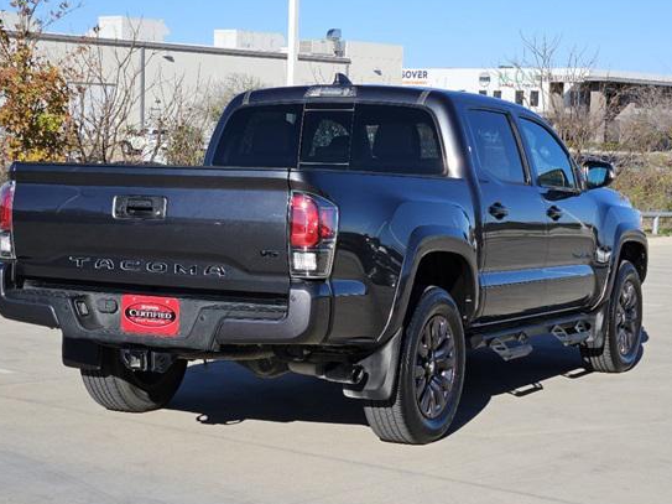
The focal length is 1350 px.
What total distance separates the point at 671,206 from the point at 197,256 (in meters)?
25.9

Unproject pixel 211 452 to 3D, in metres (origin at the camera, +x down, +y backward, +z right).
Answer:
(1.15, -7.71, -0.71)

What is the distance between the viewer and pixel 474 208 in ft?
27.9

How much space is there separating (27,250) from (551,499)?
3239mm

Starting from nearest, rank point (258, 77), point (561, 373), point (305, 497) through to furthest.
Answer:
point (305, 497) → point (561, 373) → point (258, 77)

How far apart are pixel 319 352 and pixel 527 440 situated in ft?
5.28

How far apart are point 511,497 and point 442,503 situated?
40cm

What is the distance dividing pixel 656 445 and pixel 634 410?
1.14 m

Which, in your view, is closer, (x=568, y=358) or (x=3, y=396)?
(x=3, y=396)

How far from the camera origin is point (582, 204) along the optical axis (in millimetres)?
10249

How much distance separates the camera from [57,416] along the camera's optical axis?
861 cm

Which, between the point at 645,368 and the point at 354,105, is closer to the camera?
the point at 354,105

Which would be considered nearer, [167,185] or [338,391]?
[167,185]

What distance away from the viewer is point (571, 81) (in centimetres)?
3369

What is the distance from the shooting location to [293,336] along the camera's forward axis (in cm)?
689

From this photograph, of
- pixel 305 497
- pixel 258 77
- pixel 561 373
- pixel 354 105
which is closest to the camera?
pixel 305 497

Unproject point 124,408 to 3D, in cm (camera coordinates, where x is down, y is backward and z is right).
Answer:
(102, -880, -138)

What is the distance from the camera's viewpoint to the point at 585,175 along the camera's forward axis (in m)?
10.6

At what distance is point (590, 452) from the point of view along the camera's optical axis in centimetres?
798

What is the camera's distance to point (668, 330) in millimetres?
13839

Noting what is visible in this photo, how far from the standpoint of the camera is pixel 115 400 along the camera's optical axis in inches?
343

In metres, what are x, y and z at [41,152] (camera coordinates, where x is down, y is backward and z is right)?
(-1.40, -19.05, -4.15)

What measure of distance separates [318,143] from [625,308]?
3.34 meters
